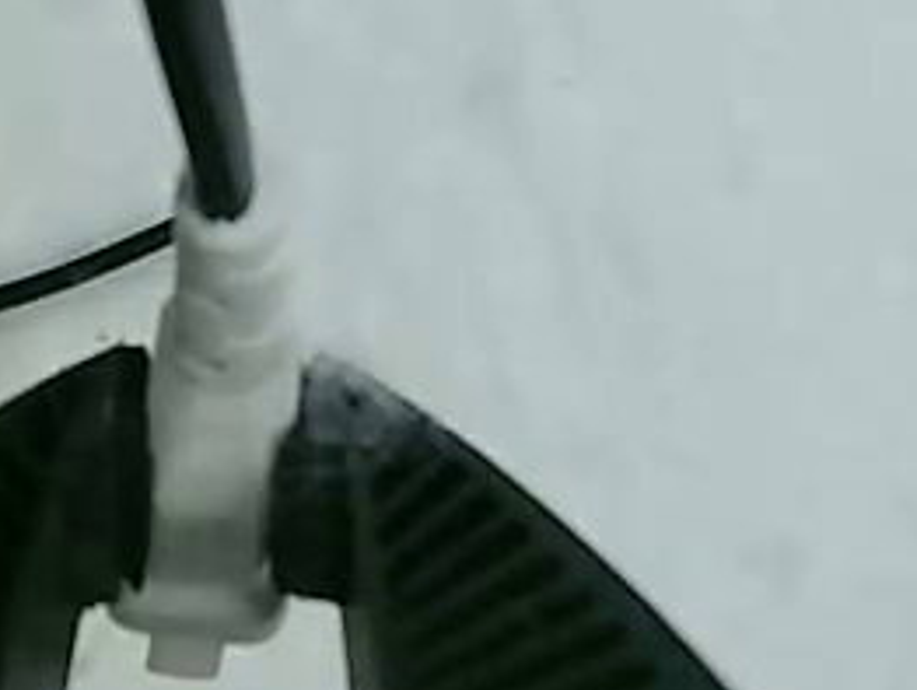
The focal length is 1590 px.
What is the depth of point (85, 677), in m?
0.20
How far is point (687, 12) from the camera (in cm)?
21.6
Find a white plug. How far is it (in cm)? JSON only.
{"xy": [222, 288], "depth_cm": 11.7}
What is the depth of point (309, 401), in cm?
12.7
